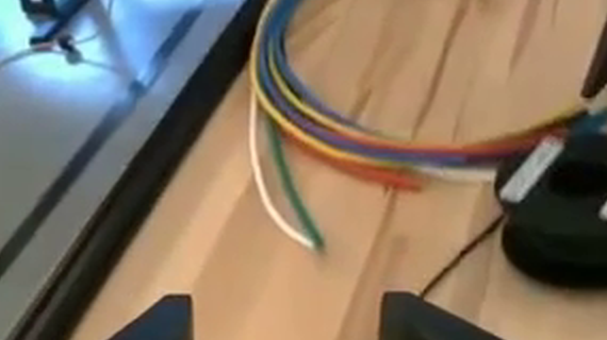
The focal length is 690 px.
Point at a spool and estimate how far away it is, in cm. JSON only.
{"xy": [586, 209], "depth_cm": 27.0}
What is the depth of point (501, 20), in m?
0.45
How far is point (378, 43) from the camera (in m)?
0.47
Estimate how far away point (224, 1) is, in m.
2.58
